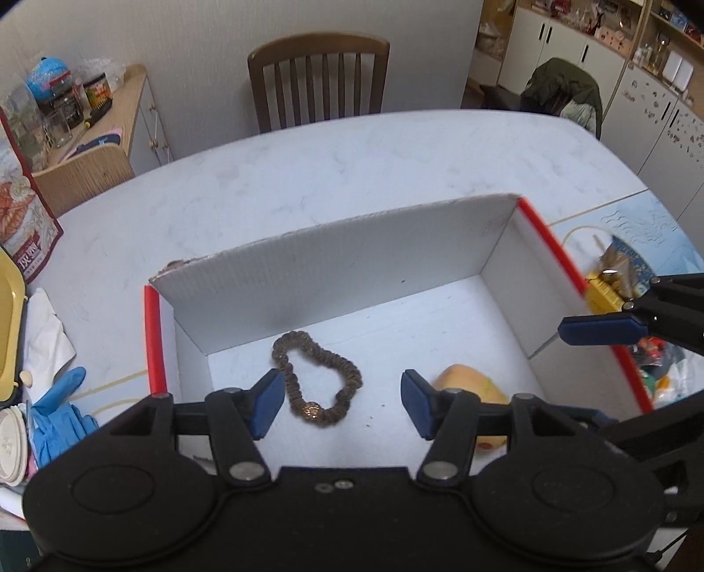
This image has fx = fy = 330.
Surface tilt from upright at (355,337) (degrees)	89
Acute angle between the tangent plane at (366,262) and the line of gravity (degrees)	4
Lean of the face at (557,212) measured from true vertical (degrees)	90
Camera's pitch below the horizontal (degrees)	56
